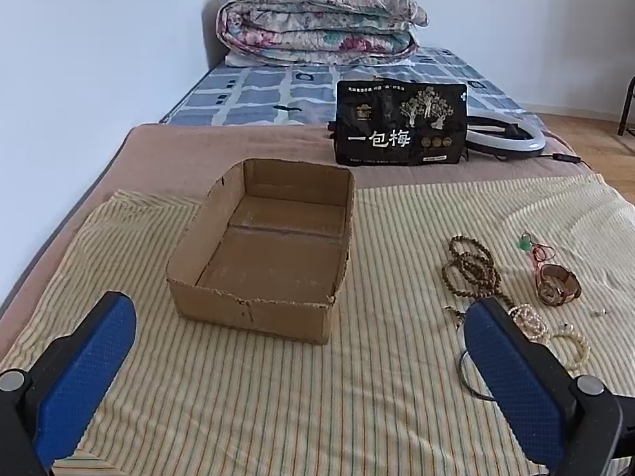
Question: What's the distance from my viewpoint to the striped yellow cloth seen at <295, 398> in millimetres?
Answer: Roughly 321 mm

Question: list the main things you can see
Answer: cardboard box, black bag, beaded jewelry, striped cloth, folded floral bedding, white ring-shaped object, gripper fingers

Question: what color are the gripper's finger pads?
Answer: Blue

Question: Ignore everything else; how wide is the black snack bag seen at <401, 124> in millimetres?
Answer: Roughly 147 mm

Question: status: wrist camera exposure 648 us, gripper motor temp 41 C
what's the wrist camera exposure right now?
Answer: The wrist camera exposure is 648 us.

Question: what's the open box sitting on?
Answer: The open box is on the striped cloth.

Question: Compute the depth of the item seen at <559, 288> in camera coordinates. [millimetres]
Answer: Roughly 409 mm

